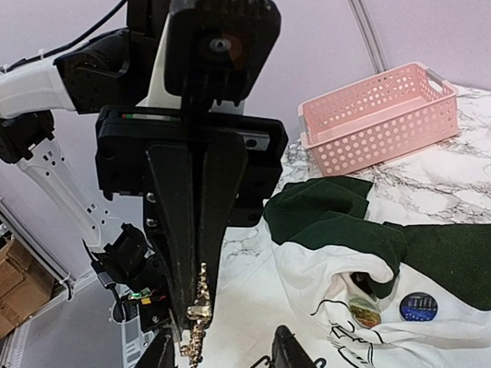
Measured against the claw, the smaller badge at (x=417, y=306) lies right.
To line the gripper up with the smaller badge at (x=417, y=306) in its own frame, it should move 21.3 centimetres right and 15.2 centimetres down.
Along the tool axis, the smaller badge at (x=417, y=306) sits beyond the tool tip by 12.7 centimetres.
